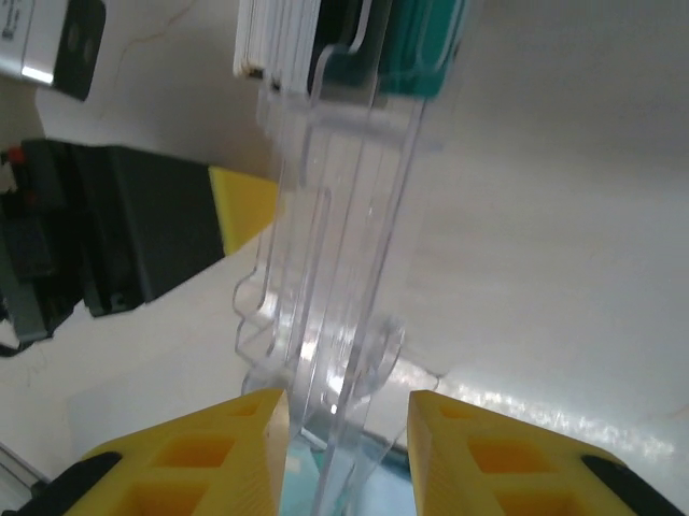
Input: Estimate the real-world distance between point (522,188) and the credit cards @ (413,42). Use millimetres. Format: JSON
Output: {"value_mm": 67}
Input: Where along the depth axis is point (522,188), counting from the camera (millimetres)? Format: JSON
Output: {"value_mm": 151}
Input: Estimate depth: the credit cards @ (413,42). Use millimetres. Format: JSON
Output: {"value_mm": 115}
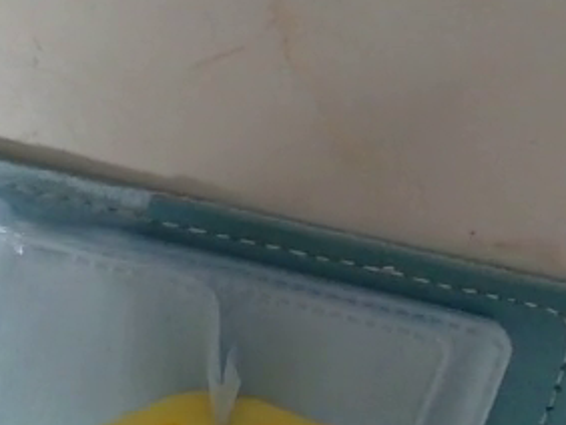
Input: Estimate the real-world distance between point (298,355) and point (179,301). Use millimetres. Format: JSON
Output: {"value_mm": 17}
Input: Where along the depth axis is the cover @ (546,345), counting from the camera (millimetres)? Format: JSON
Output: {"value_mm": 103}
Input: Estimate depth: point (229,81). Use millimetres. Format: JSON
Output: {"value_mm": 88}
